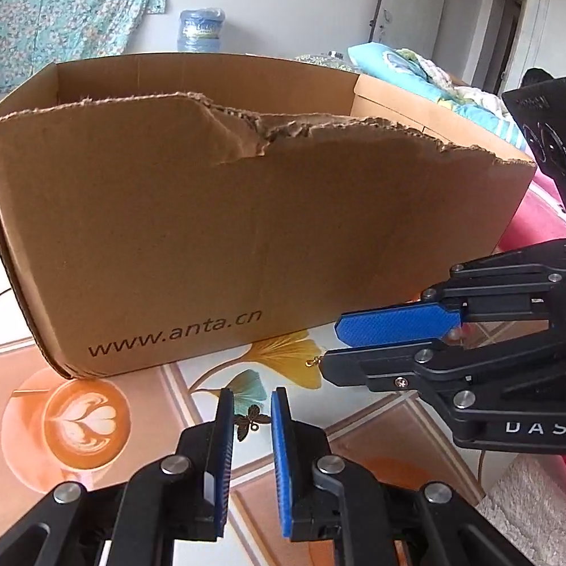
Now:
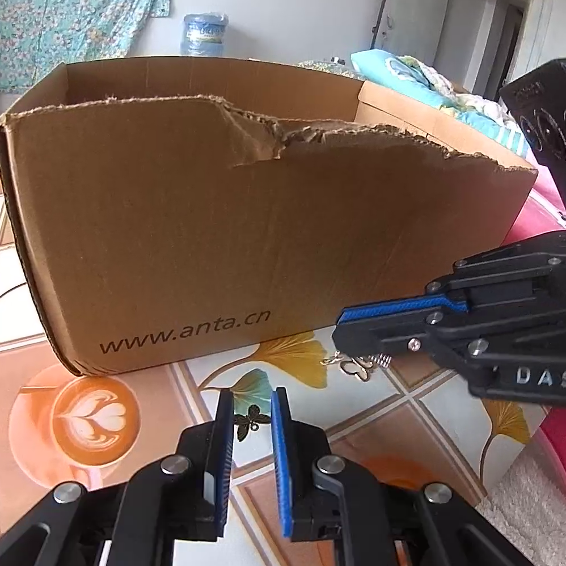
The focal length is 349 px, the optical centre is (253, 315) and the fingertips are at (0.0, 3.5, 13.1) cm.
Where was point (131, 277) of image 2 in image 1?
[113, 281]
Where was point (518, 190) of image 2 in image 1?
[516, 183]
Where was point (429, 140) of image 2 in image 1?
[423, 133]
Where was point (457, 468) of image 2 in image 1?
[458, 470]
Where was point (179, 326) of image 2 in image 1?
[168, 328]
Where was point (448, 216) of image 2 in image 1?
[445, 212]
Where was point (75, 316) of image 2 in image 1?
[61, 319]
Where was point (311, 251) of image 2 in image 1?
[302, 251]
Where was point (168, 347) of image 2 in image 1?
[157, 349]
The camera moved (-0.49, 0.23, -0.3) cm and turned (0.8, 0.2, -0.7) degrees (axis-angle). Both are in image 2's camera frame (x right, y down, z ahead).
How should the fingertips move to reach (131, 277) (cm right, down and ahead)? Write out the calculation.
Match in image 1: (113, 281)
Lens distortion: too large to triangulate
Depth ≈ 11.7 cm
Right of the camera ≈ -4.3 cm
Down from the camera ≈ -1.3 cm
From the fingertips = (right, down, depth) − fingertips = (-4.3, -1.3, 11.7) − (0.0, 3.5, 13.1) = (-4.3, -4.8, -1.4) cm
If I closed now, would that point be between the fingertips? no
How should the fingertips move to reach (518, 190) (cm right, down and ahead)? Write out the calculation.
Match in image 1: (516, 183)
Lens distortion: too large to triangulate
Depth ≈ 17.6 cm
Right of the camera ≈ 18.1 cm
Down from the camera ≈ -8.5 cm
From the fingertips = (right, down, depth) − fingertips = (18.1, -8.5, 17.6) − (0.0, 3.5, 13.1) = (18.1, -12.0, 4.5) cm
If I closed now, would that point be between the fingertips? no
